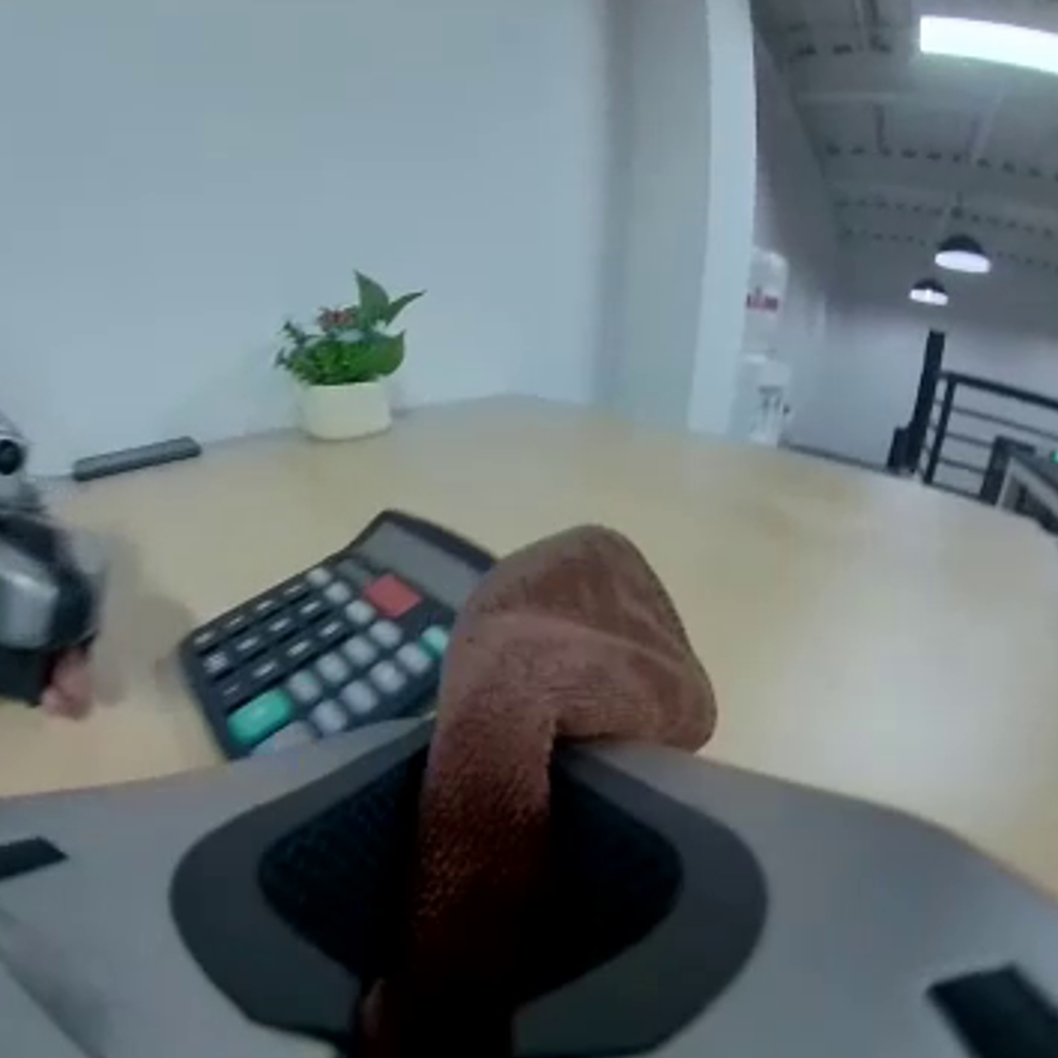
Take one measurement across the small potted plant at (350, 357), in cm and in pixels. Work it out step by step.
Physical size ≈ 16.3 cm
Opposite edges: (285, 343), (396, 368)
Size in the image = √((396 − 285)² + (368 − 343)²) = 114 px
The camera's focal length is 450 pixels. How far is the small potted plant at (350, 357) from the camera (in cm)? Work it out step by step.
Depth = focal length × physical size ÷ size in the image = 450 × 16.3 ÷ 114 = 64.3 cm
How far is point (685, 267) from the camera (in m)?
1.154
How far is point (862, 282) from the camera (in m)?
4.510
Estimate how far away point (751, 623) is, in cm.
25.7
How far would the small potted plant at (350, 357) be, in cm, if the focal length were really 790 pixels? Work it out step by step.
Depth = focal length × physical size ÷ size in the image = 790 × 16.3 ÷ 114 = 113.0 cm
